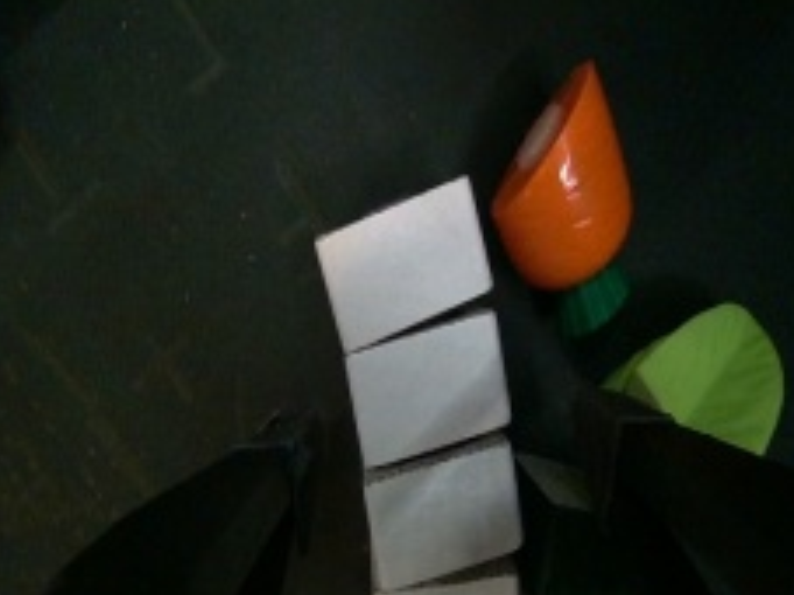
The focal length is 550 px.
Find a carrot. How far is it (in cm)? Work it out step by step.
Pixel: (564, 180)
Endpoints: (494, 199), (625, 161)
Size in pixels = √((625 - 494)² + (199 - 161)²) = 136 px
True size ≈ 3.6 cm
Distance from the camera = focal length · true size / size in pixels = 550 · 3.6 / 136 = 14.6 cm
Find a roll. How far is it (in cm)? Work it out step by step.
Pixel: (421, 344)
Endpoints: (356, 412), (500, 369)
Size in pixels = √((500 - 356)² + (412 - 369)²) = 150 px
True size ≈ 3.6 cm
Distance from the camera = focal length · true size / size in pixels = 550 · 3.6 / 150 = 13.2 cm
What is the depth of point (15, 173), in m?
0.156
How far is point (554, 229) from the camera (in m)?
0.144
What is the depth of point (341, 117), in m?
0.165
